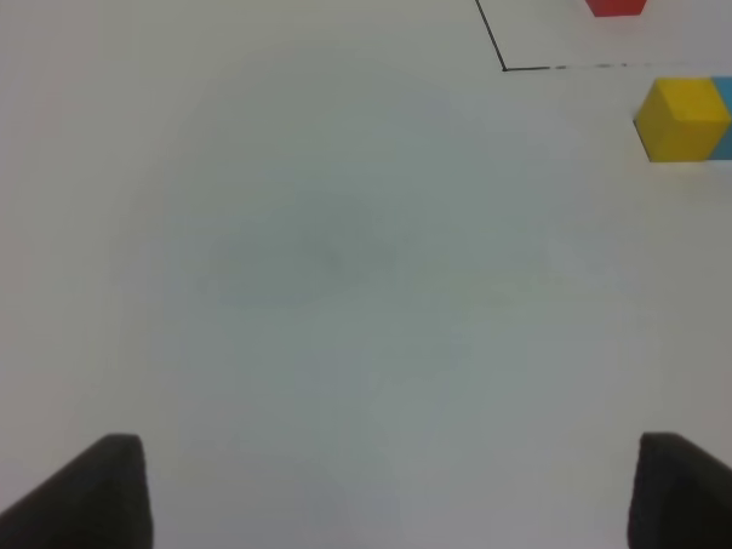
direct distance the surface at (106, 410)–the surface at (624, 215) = 32.1 cm
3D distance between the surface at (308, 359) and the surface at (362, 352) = 2.8 cm
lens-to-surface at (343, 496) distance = 33.1 cm
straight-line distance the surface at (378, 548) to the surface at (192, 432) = 10.1 cm
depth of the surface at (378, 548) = 31.8 cm
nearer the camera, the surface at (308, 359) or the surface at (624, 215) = The surface at (308, 359)
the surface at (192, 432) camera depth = 34.4 cm
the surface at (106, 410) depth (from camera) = 34.8 cm
